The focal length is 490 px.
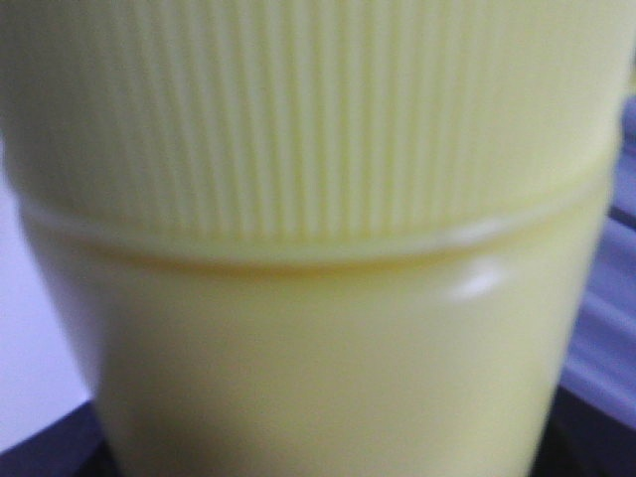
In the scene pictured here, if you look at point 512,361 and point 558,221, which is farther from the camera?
point 558,221

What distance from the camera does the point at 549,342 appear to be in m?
0.088

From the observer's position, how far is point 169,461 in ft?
0.203

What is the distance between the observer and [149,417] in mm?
65

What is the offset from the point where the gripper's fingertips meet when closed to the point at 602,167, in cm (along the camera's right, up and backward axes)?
(7.8, 4.9, -2.3)

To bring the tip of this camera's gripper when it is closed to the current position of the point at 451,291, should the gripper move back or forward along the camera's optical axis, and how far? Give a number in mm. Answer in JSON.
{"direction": "back", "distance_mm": 37}

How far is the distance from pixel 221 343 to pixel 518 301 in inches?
2.17

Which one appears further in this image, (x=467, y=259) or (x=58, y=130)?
(x=467, y=259)

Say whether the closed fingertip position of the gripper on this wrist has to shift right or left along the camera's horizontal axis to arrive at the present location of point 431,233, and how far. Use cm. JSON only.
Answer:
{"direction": "right", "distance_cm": 1.7}

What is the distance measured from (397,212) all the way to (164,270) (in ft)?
0.115

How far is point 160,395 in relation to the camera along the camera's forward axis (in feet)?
0.208

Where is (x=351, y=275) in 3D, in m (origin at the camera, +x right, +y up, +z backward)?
(0.005, -0.007, -0.069)

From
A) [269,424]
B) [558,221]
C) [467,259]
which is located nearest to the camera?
[269,424]

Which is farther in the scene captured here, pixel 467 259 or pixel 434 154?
pixel 467 259

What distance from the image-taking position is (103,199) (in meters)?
0.073

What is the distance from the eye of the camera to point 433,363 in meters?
0.072

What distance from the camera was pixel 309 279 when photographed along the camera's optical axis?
6.7 cm

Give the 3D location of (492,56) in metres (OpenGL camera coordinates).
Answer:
(0.021, 0.020, -0.058)

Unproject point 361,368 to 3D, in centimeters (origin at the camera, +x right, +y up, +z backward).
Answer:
(0.6, -1.8, -6.4)

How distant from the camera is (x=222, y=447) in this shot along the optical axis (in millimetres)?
67

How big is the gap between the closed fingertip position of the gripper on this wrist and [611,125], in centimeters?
10.6

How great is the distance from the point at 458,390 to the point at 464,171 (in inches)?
1.27

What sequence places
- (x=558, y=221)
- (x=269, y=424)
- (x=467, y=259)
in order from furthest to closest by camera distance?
(x=558, y=221)
(x=467, y=259)
(x=269, y=424)

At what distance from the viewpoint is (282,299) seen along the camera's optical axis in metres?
0.064

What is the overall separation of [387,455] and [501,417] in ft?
0.056

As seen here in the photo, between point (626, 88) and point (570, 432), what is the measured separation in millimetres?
101
